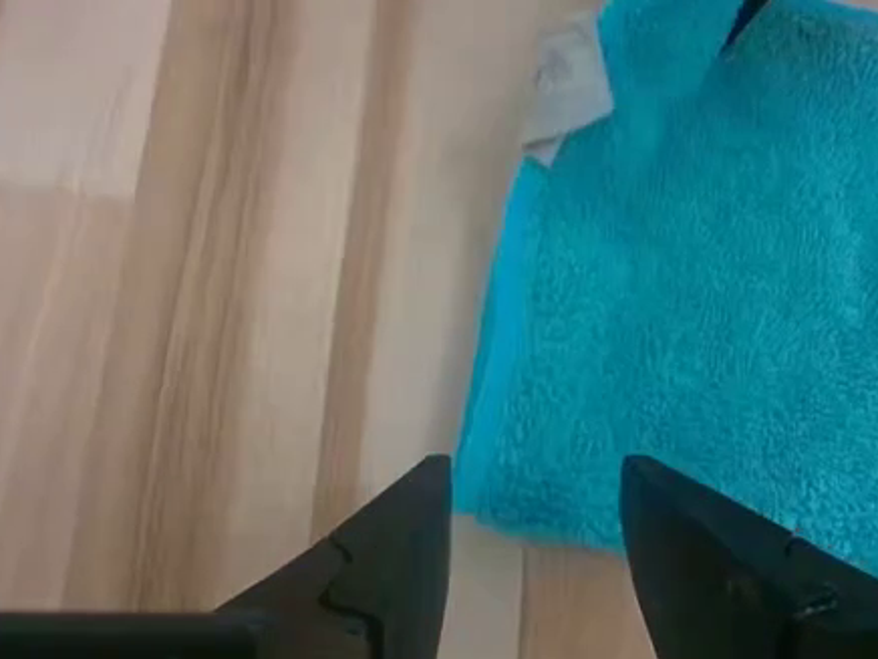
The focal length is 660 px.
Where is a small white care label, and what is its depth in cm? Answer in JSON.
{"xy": [574, 91], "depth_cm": 14.9}
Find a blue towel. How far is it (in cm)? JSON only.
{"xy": [802, 299], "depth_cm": 15.0}
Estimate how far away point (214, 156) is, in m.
0.14
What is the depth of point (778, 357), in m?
0.15
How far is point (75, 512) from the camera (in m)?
0.12
